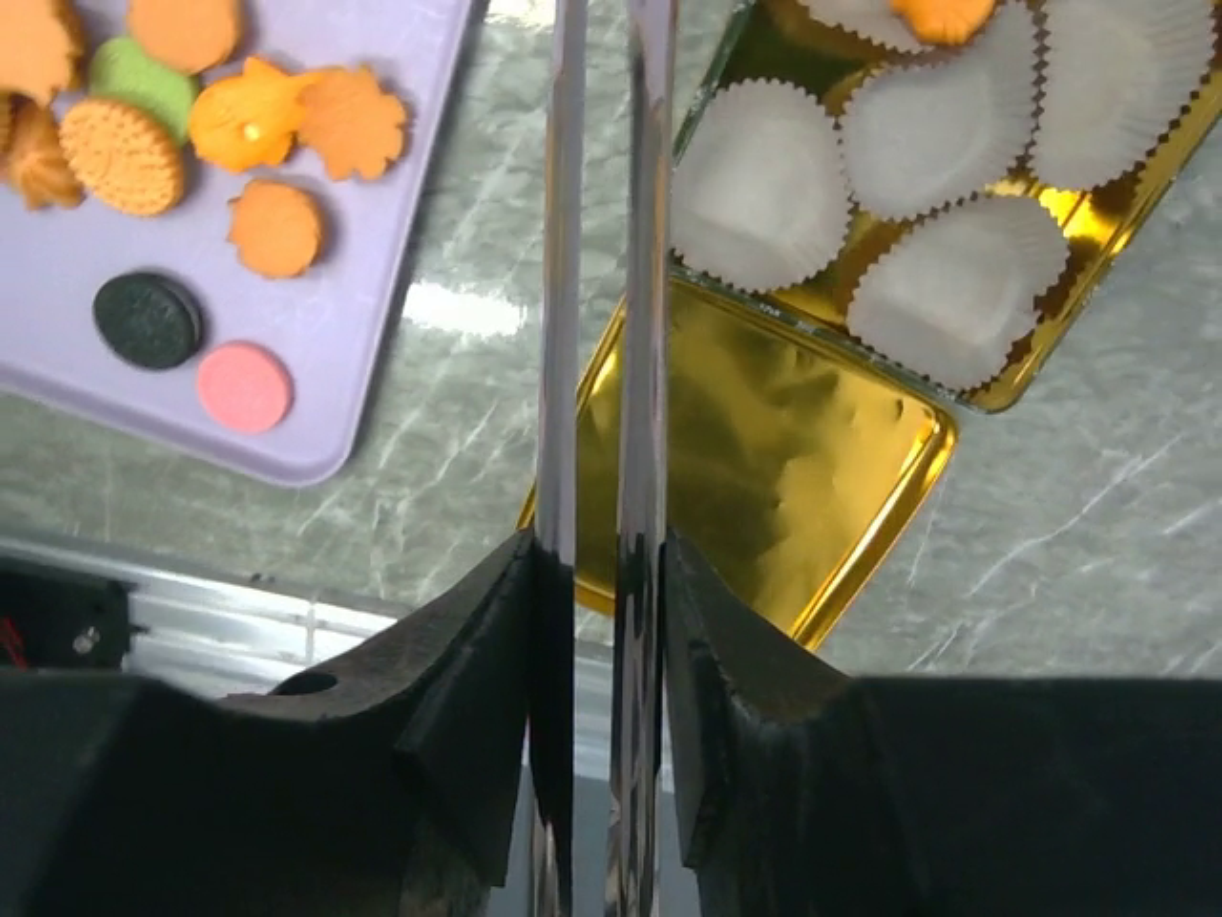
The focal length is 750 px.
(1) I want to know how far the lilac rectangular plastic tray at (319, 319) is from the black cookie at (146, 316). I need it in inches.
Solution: Estimated: 3.0 inches.
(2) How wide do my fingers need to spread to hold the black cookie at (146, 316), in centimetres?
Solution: Best guess: 4.8 centimetres.
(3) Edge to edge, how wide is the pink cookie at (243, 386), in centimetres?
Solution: Just about 4.7 centimetres.
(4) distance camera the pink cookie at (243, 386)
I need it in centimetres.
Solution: 36.1 centimetres.
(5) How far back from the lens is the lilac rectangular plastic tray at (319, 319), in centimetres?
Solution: 35.2 centimetres.
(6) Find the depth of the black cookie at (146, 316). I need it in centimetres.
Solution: About 34.2 centimetres.
